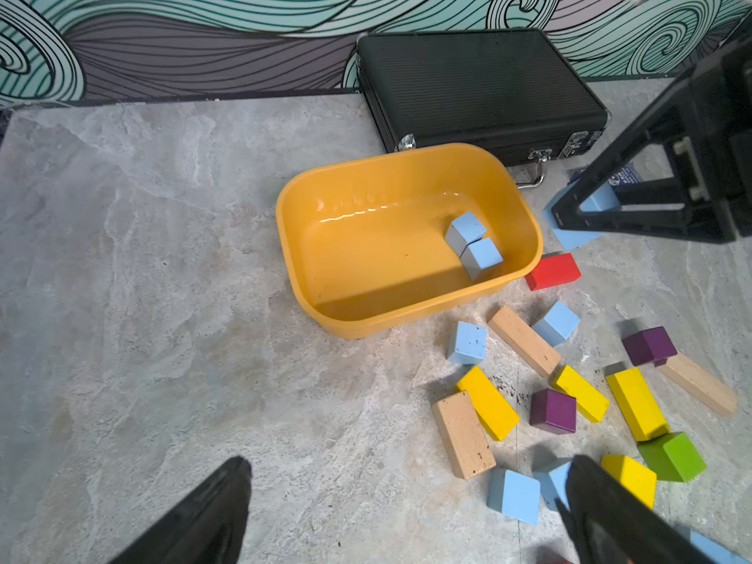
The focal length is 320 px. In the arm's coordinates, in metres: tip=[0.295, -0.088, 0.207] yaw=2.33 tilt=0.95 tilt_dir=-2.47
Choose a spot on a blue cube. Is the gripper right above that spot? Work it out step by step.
Blue cube: at (513, 488)
Going straight down, the gripper lands at: (379, 463)
Gap right in the picture ~ 0.105 m
Gap up in the picture ~ -0.017 m
Picture right, in the arm's axes = (cos(yaw), sin(yaw)) = (cos(2.33), sin(2.33)) = (-0.688, 0.725)
Picture up, in the arm's axes = (-sin(yaw), cos(yaw)) = (-0.725, -0.688)
Move = gap right * picture right + gap up * picture up = 0.105 * (-0.688, 0.725) + (-0.017) * (-0.725, -0.688) = (-0.060, 0.088) m
Target = tip + move = (0.295, -0.088) + (-0.060, 0.088) = (0.235, 0.000) m
Distance to move = sqrt((-0.060)**2 + 0.088**2) = 0.107 m
Lined up (within 0.02 m)? 0.107 >= 0.02, so no
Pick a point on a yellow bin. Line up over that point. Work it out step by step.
Yellow bin: at (377, 273)
Going straight down, the gripper lands at: (379, 463)
Gap right in the picture ~ -0.008 m
Gap up in the picture ~ 0.170 m
Picture right, in the arm's axes = (cos(yaw), sin(yaw)) = (cos(2.33), sin(2.33)) = (-0.688, 0.725)
Picture up, in the arm's axes = (-sin(yaw), cos(yaw)) = (-0.725, -0.688)
Move = gap right * picture right + gap up * picture up = -0.008 * (-0.688, 0.725) + 0.170 * (-0.725, -0.688) = (-0.118, -0.123) m
Target = tip + move = (0.295, -0.088) + (-0.118, -0.123) = (0.177, -0.211) m
Distance to move = sqrt((-0.118)**2 + (-0.123)**2) = 0.170 m
Lined up already (within 0.02 m)? 0.170 >= 0.02, so no
